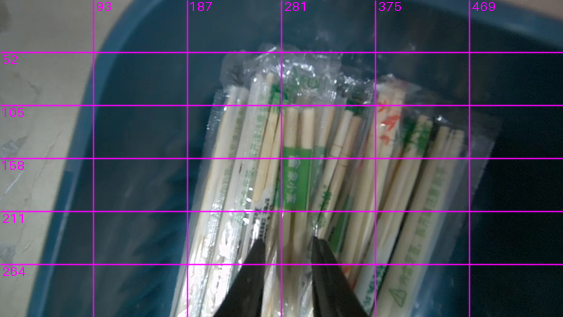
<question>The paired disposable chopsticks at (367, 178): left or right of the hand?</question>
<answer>Easy: right.</answer>
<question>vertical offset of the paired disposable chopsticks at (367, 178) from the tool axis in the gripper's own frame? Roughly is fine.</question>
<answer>3 cm up relative to the gripper axis.</answer>
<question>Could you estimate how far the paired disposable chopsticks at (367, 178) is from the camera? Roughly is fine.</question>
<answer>I'd estimate 10 cm.</answer>
